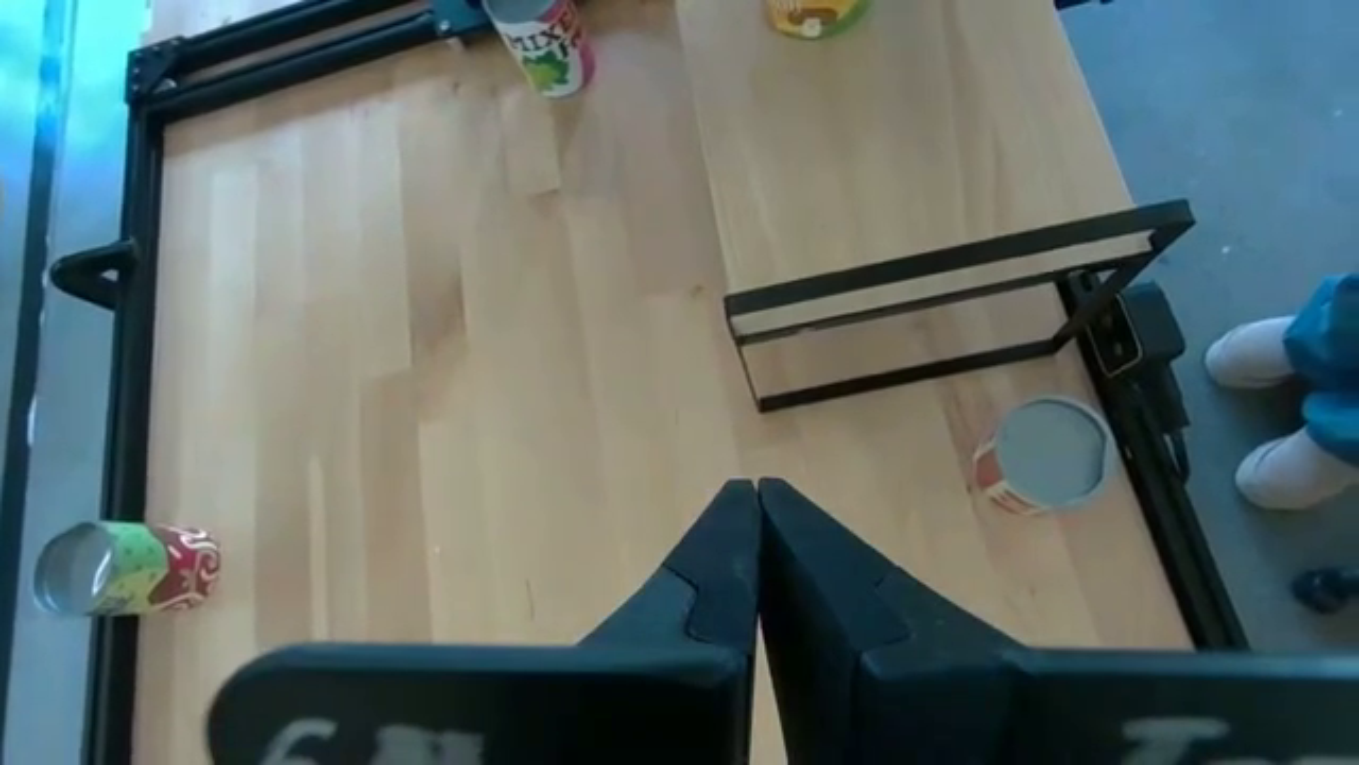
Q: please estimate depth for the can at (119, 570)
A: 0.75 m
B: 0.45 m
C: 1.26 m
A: B
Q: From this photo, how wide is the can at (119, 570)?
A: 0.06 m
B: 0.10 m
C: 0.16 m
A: A
